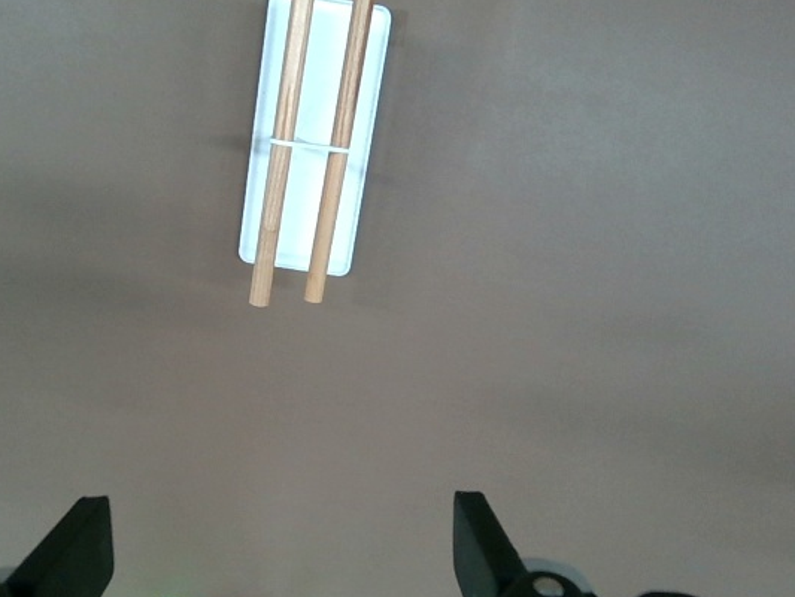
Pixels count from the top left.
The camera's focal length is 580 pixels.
<question>Is the white tray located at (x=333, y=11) sitting left or right of the fingertips?</question>
<answer>Right</answer>
<question>Along the line the hand is pointing, how far ahead of the fingertips does the white tray lie, in millimetres?</question>
<answer>About 354 mm</answer>
<question>How far should the fingers shift up or down, in the wrist frame, to be in line with the white tray, in millimetres?</question>
<answer>267 mm up</answer>
